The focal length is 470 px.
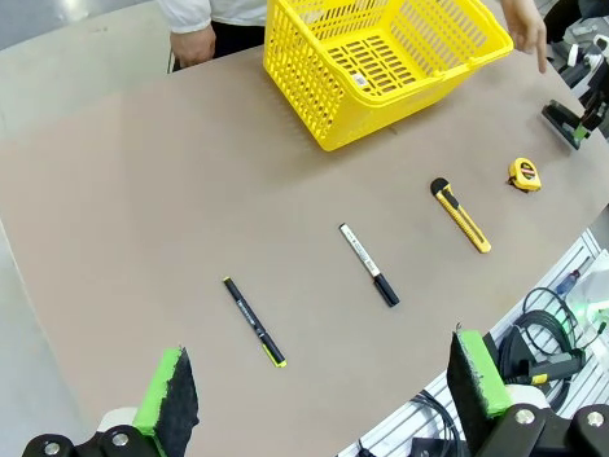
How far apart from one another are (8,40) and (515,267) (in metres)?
2.021

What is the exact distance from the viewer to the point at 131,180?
1.992ft

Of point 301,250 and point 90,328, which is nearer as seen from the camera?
point 90,328

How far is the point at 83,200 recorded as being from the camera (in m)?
0.578

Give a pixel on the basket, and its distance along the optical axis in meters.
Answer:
[385, 35], 0.838 meters

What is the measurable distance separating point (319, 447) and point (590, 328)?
712 millimetres

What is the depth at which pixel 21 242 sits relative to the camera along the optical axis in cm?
53.2

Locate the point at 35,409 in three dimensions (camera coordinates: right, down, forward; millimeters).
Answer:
(-797, 554, 1173)

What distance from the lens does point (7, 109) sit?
1.497 metres

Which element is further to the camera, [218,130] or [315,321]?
[218,130]

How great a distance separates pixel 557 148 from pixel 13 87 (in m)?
1.844

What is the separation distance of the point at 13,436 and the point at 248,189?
114.2cm

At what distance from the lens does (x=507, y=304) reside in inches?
28.01

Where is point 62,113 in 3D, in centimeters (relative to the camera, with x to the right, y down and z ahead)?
(-90.6, -42.7, 156.3)

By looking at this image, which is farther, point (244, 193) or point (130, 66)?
point (130, 66)

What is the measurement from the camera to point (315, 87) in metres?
0.613

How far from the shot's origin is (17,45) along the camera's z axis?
1.603 meters

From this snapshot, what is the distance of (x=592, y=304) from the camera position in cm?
91.8
